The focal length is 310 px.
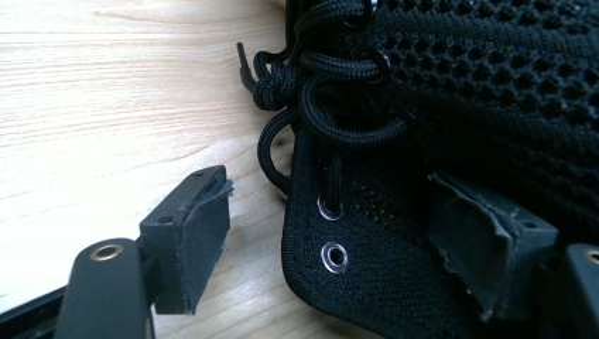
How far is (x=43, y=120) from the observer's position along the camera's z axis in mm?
121

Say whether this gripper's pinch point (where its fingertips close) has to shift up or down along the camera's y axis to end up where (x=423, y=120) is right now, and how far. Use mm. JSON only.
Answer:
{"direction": "up", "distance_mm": 21}

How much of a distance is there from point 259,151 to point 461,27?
6.6cm

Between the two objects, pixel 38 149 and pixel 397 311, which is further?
pixel 38 149

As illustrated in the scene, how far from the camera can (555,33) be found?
0.07m

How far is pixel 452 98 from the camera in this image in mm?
74

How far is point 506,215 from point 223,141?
10.5 centimetres

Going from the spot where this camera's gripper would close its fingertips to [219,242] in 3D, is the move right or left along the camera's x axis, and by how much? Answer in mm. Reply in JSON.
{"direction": "left", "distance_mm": 32}

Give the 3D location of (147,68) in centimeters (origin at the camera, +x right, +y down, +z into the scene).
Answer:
(-7.2, -4.8, 14.5)

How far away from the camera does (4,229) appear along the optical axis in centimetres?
10.0

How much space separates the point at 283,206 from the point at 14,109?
0.11 meters

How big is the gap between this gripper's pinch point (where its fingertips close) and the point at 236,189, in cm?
3.6

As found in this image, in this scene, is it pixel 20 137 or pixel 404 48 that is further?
pixel 20 137

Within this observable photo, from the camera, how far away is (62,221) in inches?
4.12

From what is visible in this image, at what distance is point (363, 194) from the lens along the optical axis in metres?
0.10

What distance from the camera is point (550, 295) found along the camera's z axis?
6.1cm

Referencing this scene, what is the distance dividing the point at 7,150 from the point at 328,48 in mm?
122

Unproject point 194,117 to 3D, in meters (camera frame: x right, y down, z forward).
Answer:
(-0.047, -0.023, 0.136)

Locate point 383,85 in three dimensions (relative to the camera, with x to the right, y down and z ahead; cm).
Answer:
(2.3, -2.3, 8.3)

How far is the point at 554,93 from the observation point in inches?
2.55

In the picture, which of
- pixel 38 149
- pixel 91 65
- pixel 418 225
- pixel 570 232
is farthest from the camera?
pixel 91 65

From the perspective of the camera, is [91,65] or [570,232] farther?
[91,65]

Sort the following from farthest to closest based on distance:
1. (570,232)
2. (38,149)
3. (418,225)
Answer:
(38,149) > (418,225) > (570,232)

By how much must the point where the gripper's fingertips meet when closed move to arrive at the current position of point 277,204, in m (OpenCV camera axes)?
(-0.019, 0.006, 0.010)

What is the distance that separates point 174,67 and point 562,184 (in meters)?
0.15

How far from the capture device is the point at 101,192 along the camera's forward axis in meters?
0.11

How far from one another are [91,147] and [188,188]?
66 mm
